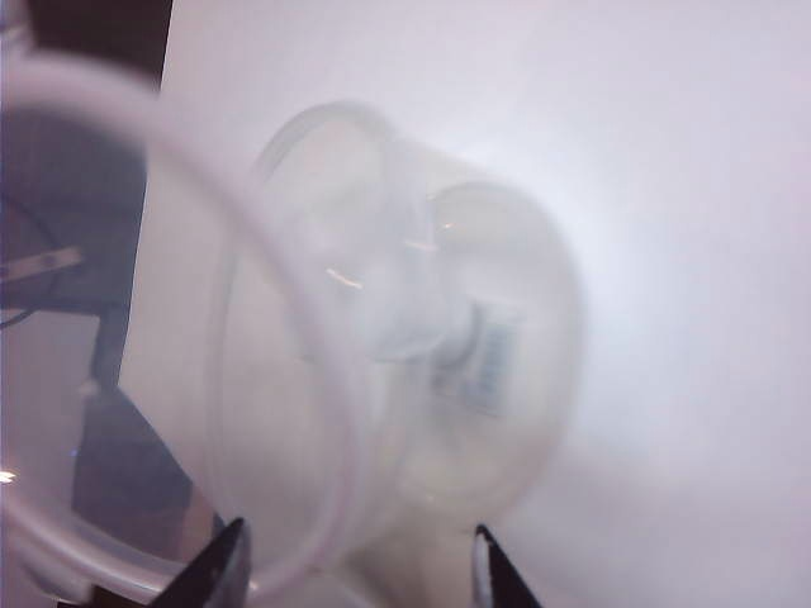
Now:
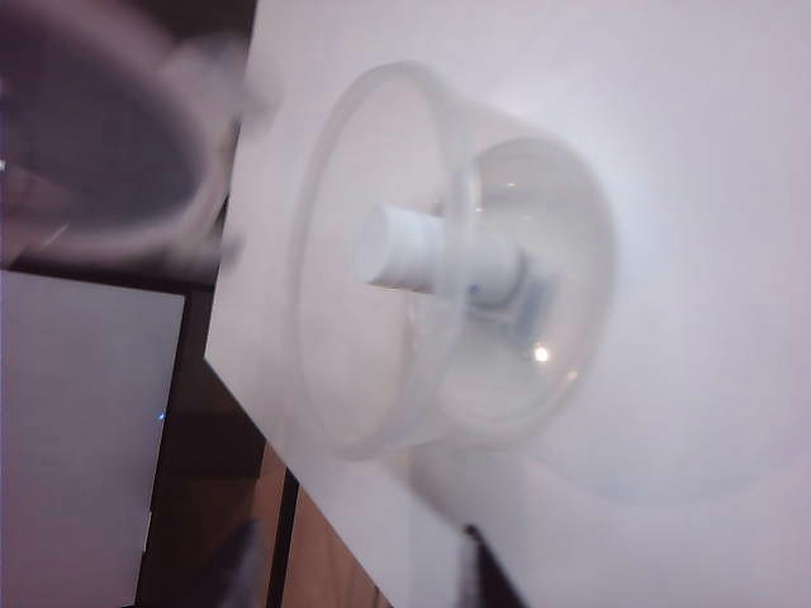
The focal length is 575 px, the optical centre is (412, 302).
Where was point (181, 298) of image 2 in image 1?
[96, 318]
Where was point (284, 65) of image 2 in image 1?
[199, 76]
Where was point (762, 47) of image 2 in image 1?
[658, 64]
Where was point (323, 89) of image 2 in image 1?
[239, 101]
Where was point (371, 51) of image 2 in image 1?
[287, 63]
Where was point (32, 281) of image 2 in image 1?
out of view
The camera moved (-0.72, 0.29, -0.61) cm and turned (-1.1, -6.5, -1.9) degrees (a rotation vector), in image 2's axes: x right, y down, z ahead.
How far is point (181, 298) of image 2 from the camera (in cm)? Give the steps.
Same point in image 1: (96, 318)
Lens distortion: small
With the camera's turn undone = (96, 318) rotated by (1.1, 6.5, 1.9) degrees = (176, 298)
Shift in x = 176 - 181 = -5 px, too small to triangulate
Depth ≈ 140.4 cm
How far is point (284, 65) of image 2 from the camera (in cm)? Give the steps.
Same point in image 1: (199, 76)
Lens distortion: small
With the camera's turn undone = (199, 76) rotated by (1.1, 6.5, 1.9) degrees = (277, 65)
Shift in x = 277 - 284 = -7 px, too small to triangulate
Depth ≈ 69.9 cm
